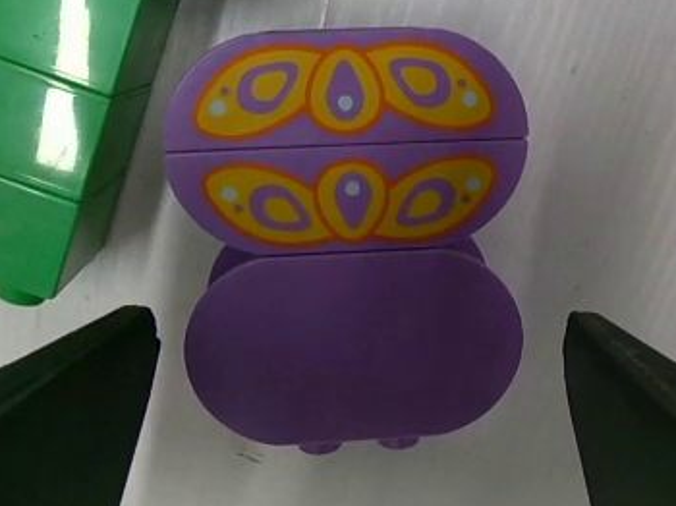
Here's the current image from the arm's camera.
- Someone behind the camera is looking at the purple lego at (350, 236). Which way should they turn their head to see the green lego at (70, 22), right or left?
- left
- From the camera's view, which way, right or left, would the gripper need to slide to meet the green lego at (70, 22)?
- left
